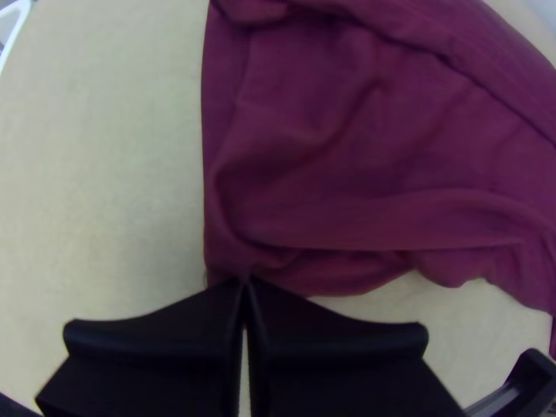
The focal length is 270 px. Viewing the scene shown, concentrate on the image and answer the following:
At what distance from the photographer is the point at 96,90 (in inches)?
4.72

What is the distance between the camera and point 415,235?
0.446 ft

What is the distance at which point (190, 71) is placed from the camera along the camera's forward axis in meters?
0.127

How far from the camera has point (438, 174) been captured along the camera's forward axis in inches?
5.50

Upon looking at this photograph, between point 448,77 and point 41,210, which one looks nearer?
point 41,210

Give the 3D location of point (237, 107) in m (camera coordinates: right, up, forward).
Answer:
(-0.020, 0.052, 0.129)

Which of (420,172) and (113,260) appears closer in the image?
(113,260)

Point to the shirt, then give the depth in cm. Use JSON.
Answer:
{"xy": [371, 154], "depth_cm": 13.5}

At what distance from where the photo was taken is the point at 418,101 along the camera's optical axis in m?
0.136

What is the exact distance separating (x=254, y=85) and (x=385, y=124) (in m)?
0.074

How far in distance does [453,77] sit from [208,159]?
0.168 meters

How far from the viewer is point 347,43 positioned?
126 millimetres

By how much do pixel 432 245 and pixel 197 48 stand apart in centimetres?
17.7

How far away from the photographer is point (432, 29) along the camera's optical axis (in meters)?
0.124

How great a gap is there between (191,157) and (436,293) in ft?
0.529

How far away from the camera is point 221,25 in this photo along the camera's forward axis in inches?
4.92

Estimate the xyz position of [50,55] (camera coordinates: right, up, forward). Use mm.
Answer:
(-161, 116, 116)
